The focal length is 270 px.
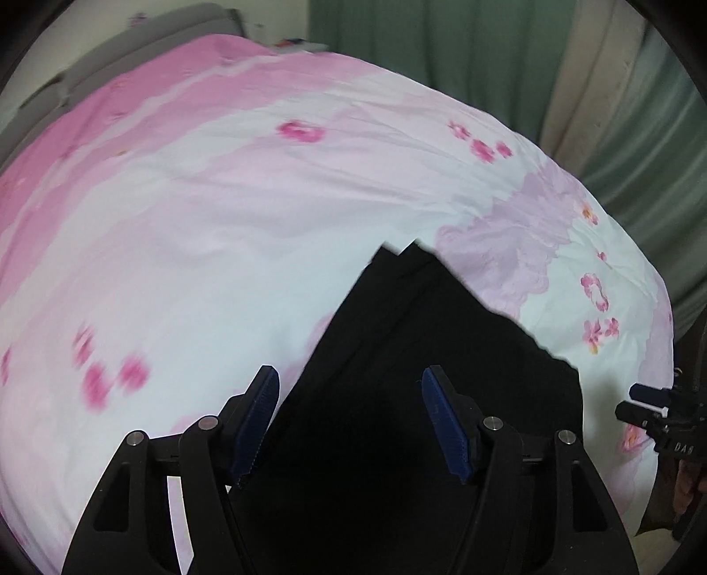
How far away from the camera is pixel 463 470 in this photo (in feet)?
0.215

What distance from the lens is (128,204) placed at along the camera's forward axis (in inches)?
9.91

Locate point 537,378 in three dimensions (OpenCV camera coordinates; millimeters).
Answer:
(189, 79, 221)

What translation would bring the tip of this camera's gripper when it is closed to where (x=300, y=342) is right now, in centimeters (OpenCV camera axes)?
(-4.0, -0.2, 8.3)

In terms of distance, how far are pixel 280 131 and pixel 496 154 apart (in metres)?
0.340

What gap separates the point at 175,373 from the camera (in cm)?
17.9

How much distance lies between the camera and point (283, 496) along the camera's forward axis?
15.5cm

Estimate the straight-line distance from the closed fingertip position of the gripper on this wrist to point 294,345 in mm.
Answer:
92

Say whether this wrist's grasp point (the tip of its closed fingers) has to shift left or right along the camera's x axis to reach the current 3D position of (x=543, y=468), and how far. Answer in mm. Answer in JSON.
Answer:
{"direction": "right", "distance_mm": 62}

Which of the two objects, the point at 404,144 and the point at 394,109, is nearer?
the point at 404,144

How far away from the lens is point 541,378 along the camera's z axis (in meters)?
0.222

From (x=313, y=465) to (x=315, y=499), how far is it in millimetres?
28

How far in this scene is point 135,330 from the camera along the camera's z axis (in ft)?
0.610

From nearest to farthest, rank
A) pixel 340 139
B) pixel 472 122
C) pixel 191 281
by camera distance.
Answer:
1. pixel 191 281
2. pixel 340 139
3. pixel 472 122

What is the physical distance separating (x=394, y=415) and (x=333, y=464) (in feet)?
0.190

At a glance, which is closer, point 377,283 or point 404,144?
point 377,283

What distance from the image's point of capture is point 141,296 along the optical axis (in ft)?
0.661

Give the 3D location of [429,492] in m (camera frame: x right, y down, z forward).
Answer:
(0.061, 0.147, 0.164)

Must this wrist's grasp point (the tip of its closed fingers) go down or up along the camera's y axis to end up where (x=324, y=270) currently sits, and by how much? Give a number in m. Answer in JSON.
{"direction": "up", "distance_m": 0.062}

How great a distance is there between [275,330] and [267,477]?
117mm

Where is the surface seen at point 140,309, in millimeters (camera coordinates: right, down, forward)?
(-193, 8, 196)

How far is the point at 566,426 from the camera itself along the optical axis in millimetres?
195

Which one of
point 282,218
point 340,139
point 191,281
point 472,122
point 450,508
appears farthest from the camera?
point 472,122

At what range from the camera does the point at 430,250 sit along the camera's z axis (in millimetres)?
248

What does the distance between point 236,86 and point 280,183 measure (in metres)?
0.391

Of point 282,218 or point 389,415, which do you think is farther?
point 282,218

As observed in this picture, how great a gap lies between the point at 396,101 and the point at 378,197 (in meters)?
0.270
